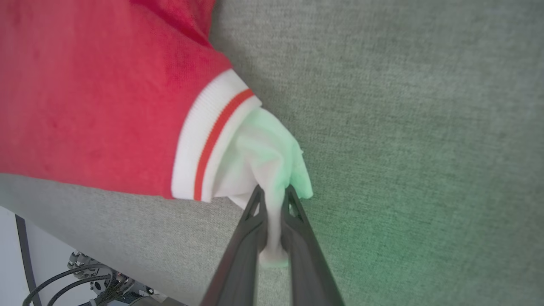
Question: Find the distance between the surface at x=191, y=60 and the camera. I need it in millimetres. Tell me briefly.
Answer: Measured from the camera, the surface at x=191, y=60 is 81 mm away.

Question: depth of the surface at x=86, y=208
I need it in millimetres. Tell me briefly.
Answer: The estimated depth of the surface at x=86, y=208 from the camera is 157 mm.

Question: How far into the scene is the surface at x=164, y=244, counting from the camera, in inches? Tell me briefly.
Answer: The surface at x=164, y=244 is at a depth of 5.4 in.

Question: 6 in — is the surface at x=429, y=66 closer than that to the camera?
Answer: Yes

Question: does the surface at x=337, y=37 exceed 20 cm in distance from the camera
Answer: No

